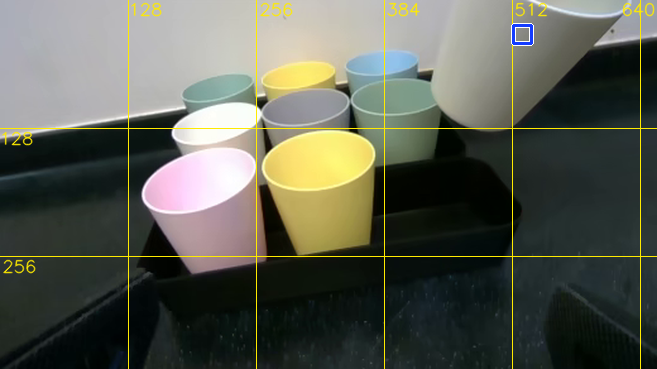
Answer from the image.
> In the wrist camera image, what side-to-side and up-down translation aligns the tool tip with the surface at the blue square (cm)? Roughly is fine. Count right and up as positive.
8, 5
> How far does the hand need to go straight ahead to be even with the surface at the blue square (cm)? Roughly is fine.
12
